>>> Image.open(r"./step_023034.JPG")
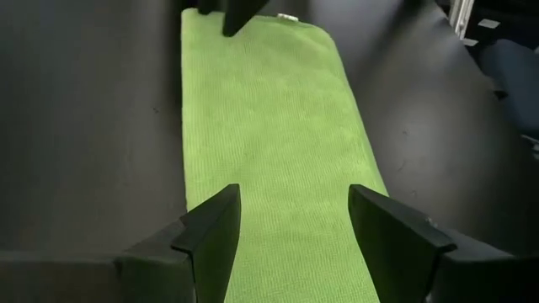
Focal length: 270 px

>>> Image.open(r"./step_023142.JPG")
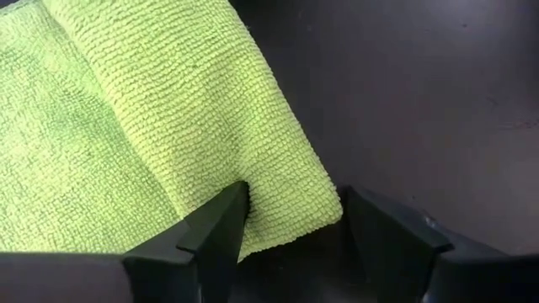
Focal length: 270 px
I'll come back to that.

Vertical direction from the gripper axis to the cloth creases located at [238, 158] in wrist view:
up
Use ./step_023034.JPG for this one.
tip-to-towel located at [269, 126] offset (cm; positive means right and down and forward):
-1, +0, +12
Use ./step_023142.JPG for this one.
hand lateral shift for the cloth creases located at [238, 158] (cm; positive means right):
-2
